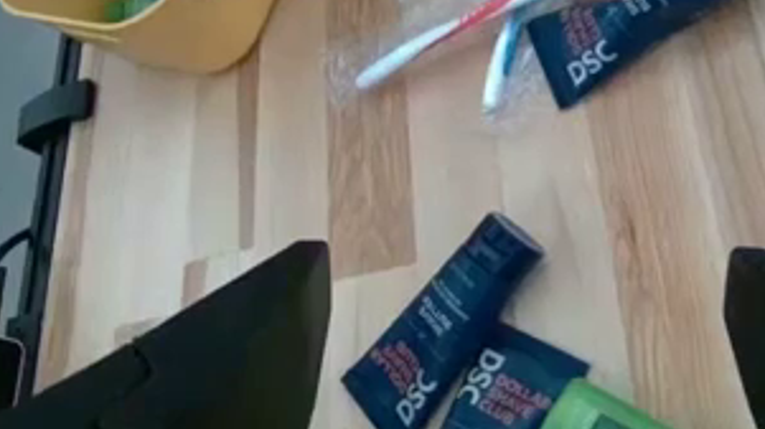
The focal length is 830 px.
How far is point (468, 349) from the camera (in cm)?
33.1
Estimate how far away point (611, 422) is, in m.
0.287
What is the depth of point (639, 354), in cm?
31.6
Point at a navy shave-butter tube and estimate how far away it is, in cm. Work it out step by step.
Location: (402, 376)
Opposite edges: (371, 419), (516, 226)
Size in pixels = sqrt((516 - 371)^2 + (419 - 226)^2) = 241 px
Physical size: about 10.3 cm
Depth = focal length * physical size / size in pixels = 830 * 10.3 / 241 = 35.5 cm
